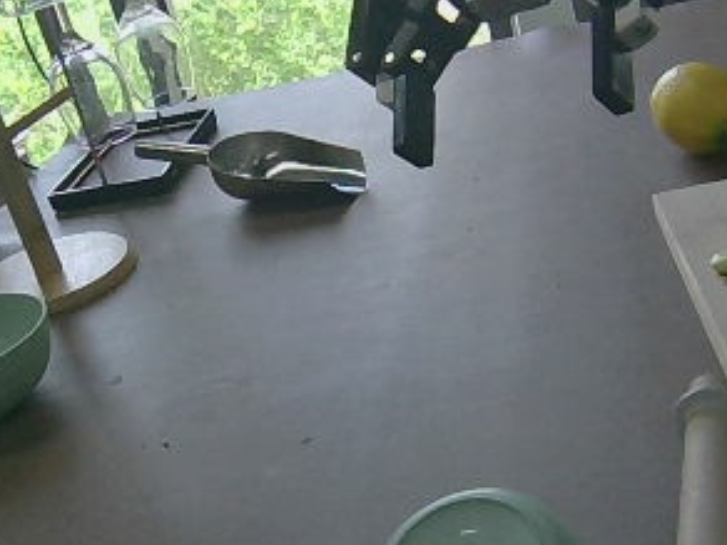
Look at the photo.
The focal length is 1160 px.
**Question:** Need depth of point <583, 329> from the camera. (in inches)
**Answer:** 28 in

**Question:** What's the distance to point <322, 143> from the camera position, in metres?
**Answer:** 1.06 m

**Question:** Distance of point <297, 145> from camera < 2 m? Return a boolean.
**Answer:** true

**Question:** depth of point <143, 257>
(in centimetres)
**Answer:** 100 cm

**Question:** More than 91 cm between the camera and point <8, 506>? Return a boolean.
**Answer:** false

